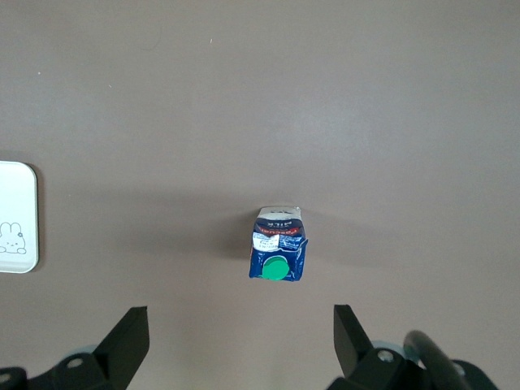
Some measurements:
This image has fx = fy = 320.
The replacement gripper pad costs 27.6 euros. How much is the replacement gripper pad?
27.6 euros
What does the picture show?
A small blue and white package with a green round part sits on a plain grey surface, with a white rounded object at the left edge and black gripper jaws at the bottom.
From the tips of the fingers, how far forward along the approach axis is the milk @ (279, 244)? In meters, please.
0.234 metres.
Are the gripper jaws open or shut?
Open
